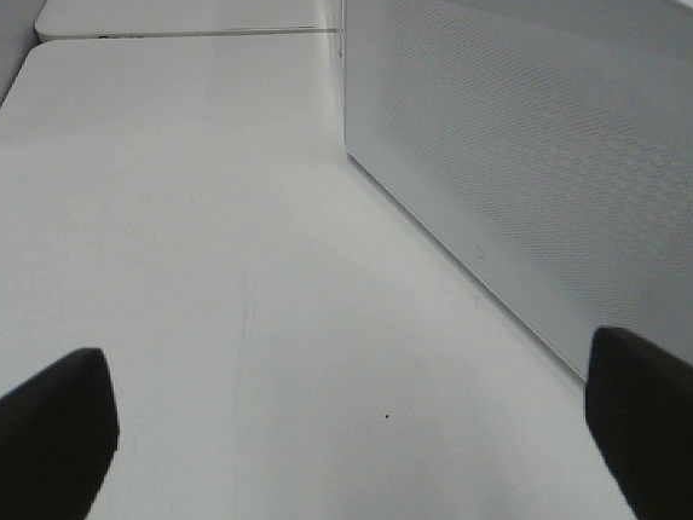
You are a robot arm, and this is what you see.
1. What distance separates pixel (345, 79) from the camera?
48 centimeters.
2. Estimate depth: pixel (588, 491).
37 centimeters.
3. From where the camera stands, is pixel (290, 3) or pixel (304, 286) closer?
Pixel (304, 286).
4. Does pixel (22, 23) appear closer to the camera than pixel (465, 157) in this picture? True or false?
False.
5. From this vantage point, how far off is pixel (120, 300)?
46 centimeters.
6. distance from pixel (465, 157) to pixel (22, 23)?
56 centimeters.
